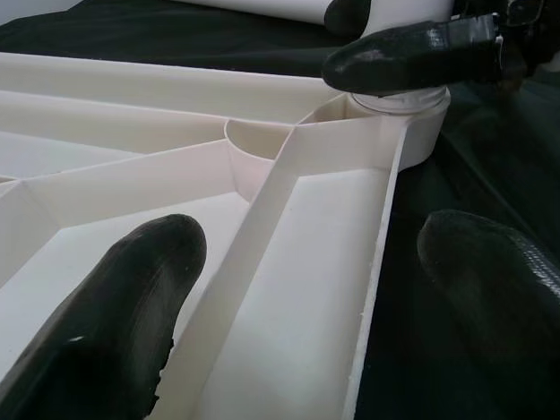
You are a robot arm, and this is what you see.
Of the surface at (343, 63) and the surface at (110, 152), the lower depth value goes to the surface at (343, 63).
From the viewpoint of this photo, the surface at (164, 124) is 224 mm away.
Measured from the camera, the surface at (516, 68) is 151 mm away.
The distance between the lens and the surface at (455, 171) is 208 mm.
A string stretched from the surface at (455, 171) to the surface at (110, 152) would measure 217 mm.
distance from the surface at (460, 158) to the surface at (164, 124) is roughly 180 mm
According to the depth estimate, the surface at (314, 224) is 174 mm from the camera.
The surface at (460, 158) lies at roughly 215 mm from the camera.
